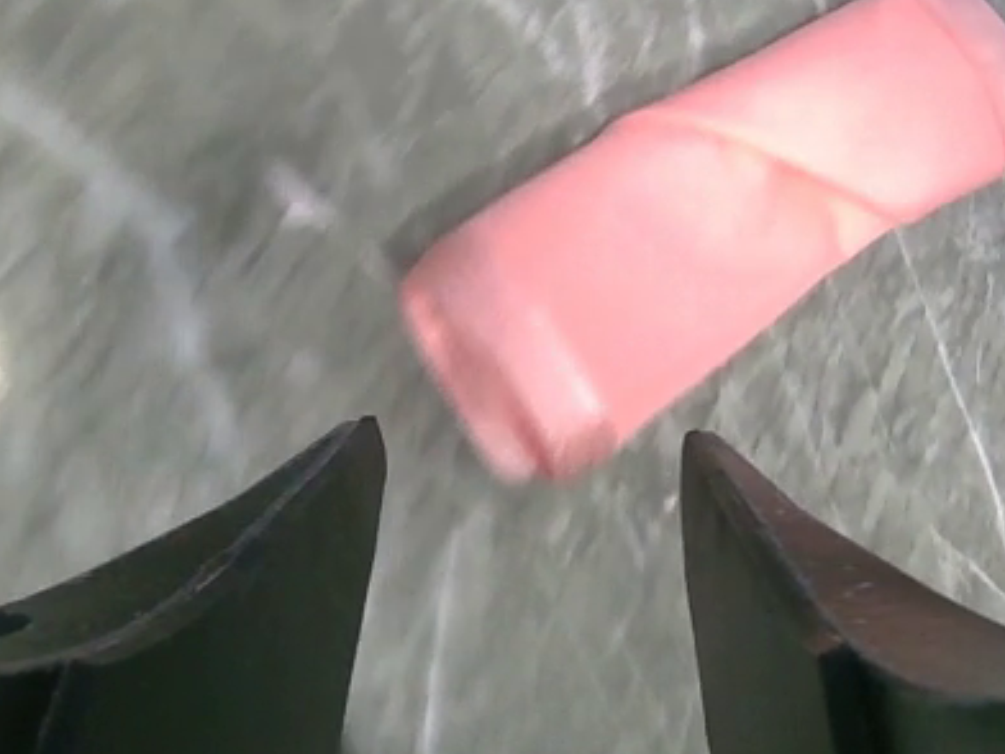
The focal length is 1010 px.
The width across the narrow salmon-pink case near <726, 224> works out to 8 cm.
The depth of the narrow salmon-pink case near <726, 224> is 33 cm.
